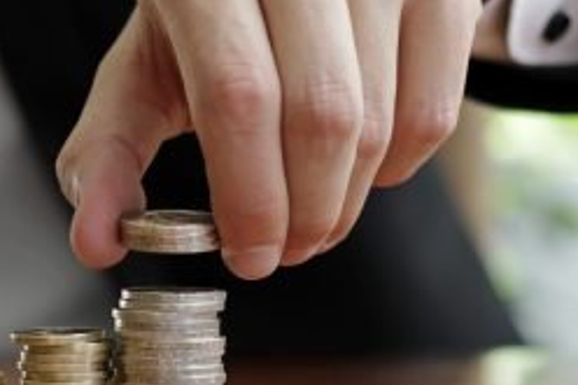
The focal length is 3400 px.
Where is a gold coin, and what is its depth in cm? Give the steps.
Location: (168, 232)
Endpoints: (120, 229), (217, 234)
Apparent size = sqrt((217 - 120)^2 + (234 - 229)^2) = 97 px
True size: about 2.3 cm
Distance from the camera = focal length * true size / apparent size = 3400 * 2.3 / 97 = 80.6 cm
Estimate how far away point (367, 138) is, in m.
0.82
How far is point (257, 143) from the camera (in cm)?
80.1
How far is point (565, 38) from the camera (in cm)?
111.4
